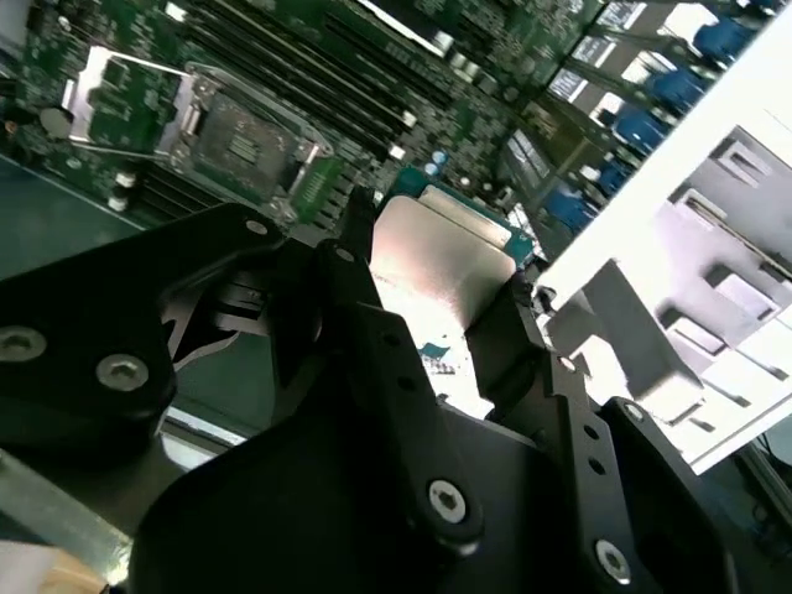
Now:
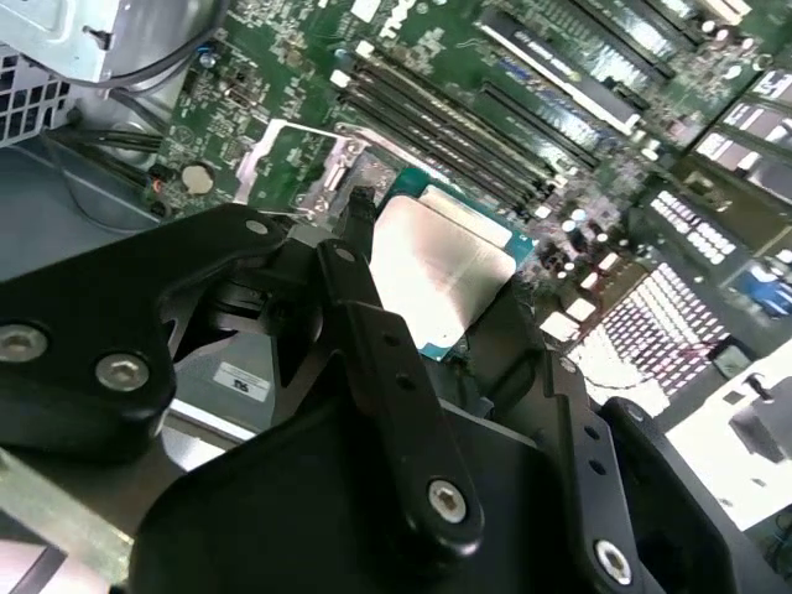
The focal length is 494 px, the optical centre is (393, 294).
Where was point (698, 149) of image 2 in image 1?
[553, 88]
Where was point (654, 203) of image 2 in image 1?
[509, 142]
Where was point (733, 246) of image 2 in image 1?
[548, 169]
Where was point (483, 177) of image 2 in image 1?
[341, 120]
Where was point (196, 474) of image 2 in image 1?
on the gripper
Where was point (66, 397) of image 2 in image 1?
on the gripper
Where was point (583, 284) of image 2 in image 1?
hidden
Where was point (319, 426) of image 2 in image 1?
on the gripper
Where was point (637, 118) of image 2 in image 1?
[451, 39]
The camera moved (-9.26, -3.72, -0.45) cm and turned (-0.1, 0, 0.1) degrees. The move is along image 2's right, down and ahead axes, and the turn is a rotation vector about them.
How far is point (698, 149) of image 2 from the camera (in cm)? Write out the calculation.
Same point in image 1: (553, 88)
Lens distortion: small
Without the rotation = (553, 88) rotated by (0.1, 0, -0.1) degrees = (553, 87)
Shift in x = 553 - 698 = -145 px
Pixels from centre = 553 - 393 = 160 px
Depth = (focal length · move right - pixels from centre · move ahead) / shift = (494 · (-9.26) - 160 · (-0.45)) / (-145) = (-4574.44 - (-72)) / (-145) = -4502.44 / (-145) = 31.1 cm
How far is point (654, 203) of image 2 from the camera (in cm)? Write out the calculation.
Same point in image 1: (509, 142)
Lens distortion: small
Without the rotation = (509, 142) rotated by (0.1, 0, -0.1) degrees = (509, 141)
Shift in x = 509 - 654 = -145 px
Pixels from centre = 509 - 393 = 116 px
Depth = (focal length · move right - pixels from centre · move ahead) / shift = (494 · (-9.26) - 116 · (-0.45)) / (-145) = (-4574.44 - (-52.2)) / (-145) = -4522.24 / (-145) = 31.2 cm
